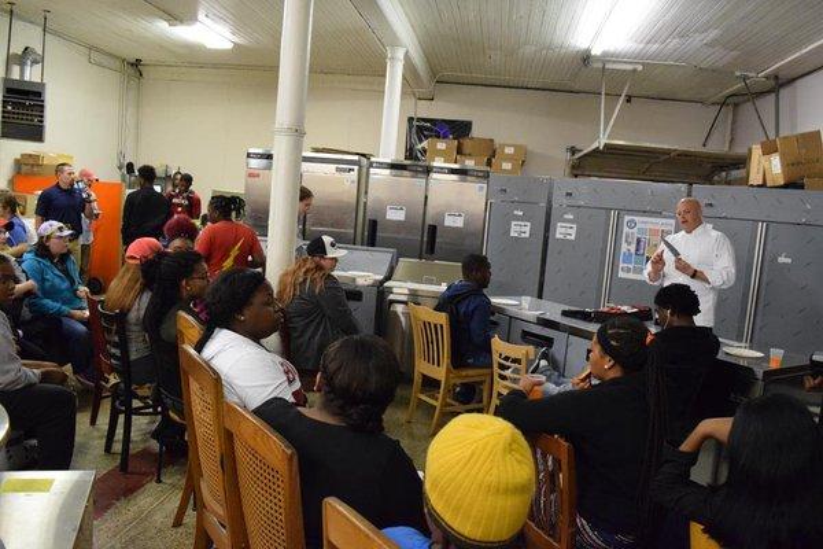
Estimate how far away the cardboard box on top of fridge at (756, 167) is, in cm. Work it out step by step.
Opposite edges: (755, 144), (755, 186)
Real size ≈ 40.5 cm
Apparent size = 186 - 144 = 42 px
Focal length ≈ 610 px
Distance = focal length × real size / apparent size = 610 × 40.5 / 42 = 588.2 cm
